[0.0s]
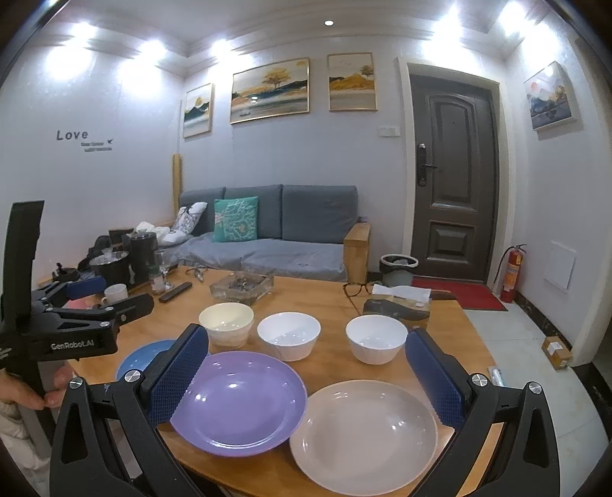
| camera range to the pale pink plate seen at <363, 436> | 245 mm. |
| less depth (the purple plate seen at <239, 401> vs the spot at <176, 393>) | The spot at <176, 393>. |
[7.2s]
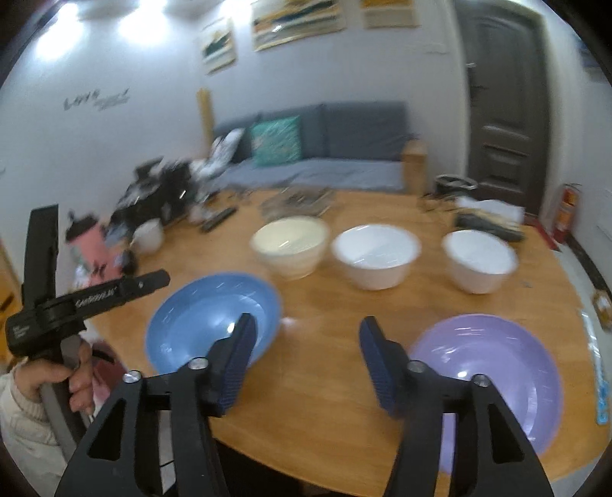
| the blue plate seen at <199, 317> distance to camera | 320 mm. |
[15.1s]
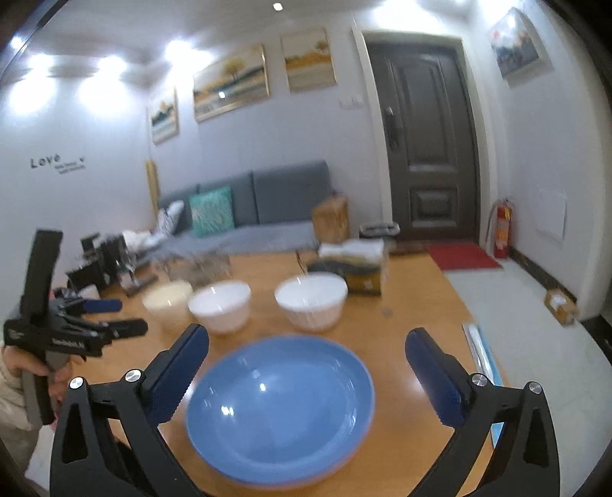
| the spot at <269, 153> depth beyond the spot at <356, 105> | 301 mm. |
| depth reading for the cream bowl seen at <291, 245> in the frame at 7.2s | 426 mm. |
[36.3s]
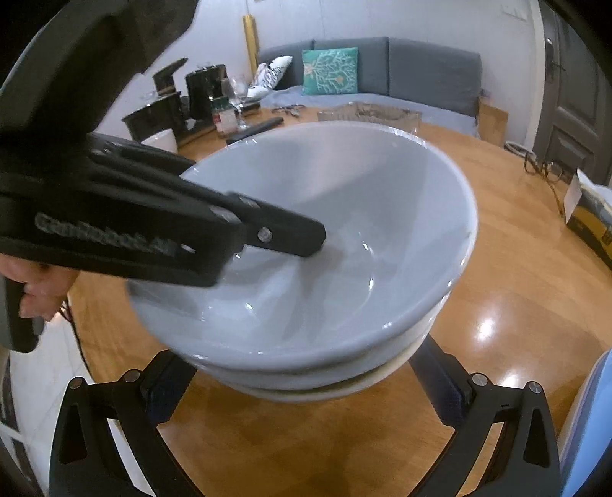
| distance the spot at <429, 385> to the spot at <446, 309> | 78 mm. |
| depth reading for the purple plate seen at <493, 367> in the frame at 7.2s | 180 mm. |
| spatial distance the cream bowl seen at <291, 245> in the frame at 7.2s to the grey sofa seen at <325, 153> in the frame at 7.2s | 1490 mm. |
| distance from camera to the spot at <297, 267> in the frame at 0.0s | 1335 mm. |
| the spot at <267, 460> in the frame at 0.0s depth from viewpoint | 218 mm. |
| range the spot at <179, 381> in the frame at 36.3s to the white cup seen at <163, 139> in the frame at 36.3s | 436 mm. |
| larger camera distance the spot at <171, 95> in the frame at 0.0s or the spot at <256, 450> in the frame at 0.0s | The spot at <171, 95> in the frame at 0.0s. |
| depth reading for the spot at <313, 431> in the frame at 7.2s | 181 mm. |
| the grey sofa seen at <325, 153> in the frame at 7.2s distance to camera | 1674 mm. |
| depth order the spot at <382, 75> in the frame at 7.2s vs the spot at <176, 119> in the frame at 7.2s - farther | The spot at <176, 119> in the frame at 7.2s. |
